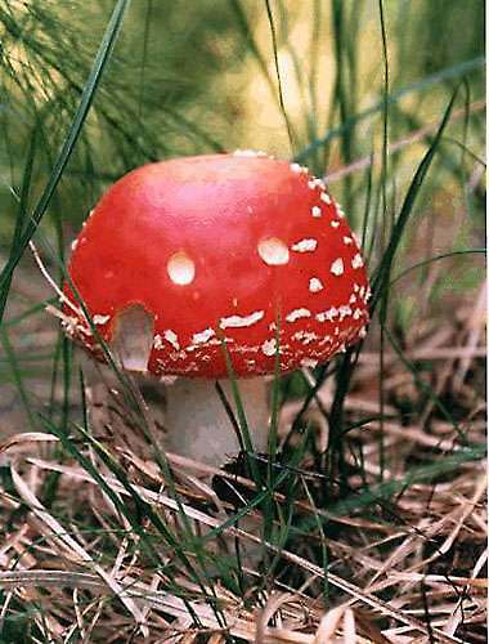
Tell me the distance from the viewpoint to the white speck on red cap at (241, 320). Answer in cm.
About 38.9cm
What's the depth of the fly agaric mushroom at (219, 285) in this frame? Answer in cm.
About 39.0cm
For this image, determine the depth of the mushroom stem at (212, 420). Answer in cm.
About 44.0cm
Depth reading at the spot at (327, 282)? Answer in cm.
About 40.1cm
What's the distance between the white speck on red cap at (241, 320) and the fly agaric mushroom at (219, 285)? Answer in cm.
About 1.1cm
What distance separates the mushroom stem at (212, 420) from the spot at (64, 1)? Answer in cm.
About 13.0cm
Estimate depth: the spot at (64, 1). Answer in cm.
About 41.1cm
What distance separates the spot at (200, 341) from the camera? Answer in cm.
About 38.8cm
